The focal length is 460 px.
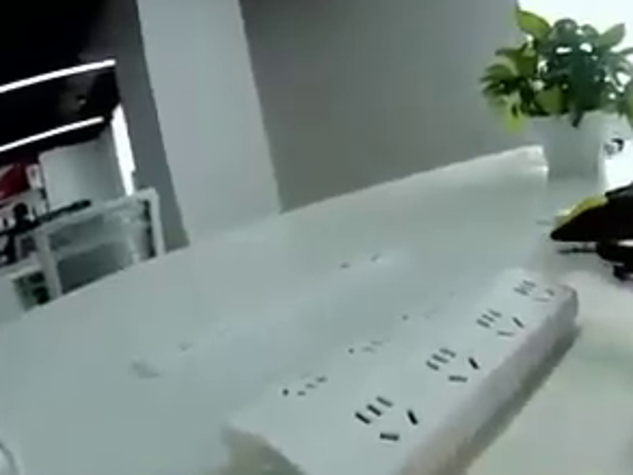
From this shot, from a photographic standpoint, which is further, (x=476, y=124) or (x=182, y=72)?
(x=182, y=72)

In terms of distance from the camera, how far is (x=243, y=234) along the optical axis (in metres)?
0.896

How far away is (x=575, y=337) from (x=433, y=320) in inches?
3.68

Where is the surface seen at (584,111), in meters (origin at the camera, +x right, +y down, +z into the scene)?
(0.515, -0.263, 0.761)

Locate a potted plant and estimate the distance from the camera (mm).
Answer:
[567, 83], 769 mm

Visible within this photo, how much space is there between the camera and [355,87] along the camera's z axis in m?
3.093

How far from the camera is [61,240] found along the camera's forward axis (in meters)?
1.339

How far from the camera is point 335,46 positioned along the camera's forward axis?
3108mm

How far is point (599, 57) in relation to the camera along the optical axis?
29.39 inches

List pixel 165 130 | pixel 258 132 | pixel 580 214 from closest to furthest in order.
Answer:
pixel 580 214 → pixel 165 130 → pixel 258 132

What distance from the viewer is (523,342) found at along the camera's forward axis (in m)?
0.209

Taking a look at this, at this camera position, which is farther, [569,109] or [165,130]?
[165,130]

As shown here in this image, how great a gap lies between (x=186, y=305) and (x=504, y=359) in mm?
374

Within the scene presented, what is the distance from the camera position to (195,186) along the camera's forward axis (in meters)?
3.123

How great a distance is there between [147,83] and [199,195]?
2.917ft

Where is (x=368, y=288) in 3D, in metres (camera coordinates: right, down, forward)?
(0.047, 0.046, 0.409)

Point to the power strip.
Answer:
[415,396]

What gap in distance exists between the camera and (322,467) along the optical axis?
146 millimetres

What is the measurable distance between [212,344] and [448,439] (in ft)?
0.798
